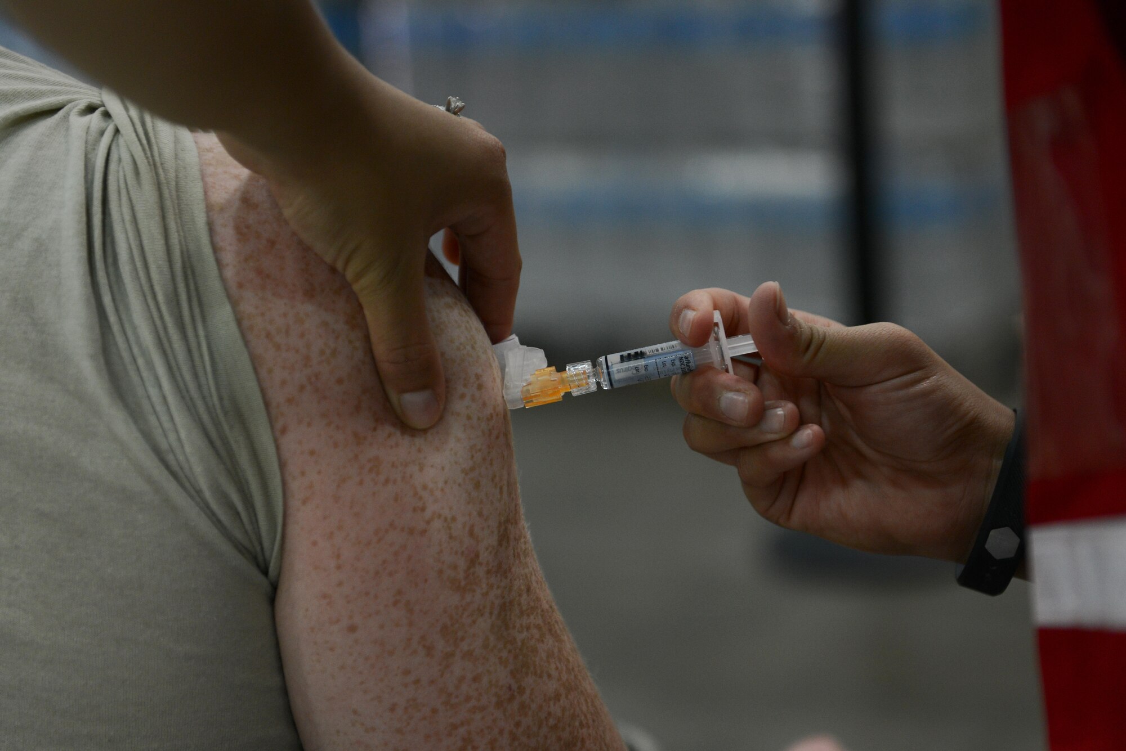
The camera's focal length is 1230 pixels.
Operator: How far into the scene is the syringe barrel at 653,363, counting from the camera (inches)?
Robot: approx. 18.2 inches
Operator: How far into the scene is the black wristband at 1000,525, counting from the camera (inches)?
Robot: approx. 18.4 inches
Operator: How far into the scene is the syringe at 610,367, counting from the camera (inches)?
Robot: approx. 18.1 inches
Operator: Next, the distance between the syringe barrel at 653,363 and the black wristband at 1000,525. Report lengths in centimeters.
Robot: approx. 14.6 centimeters
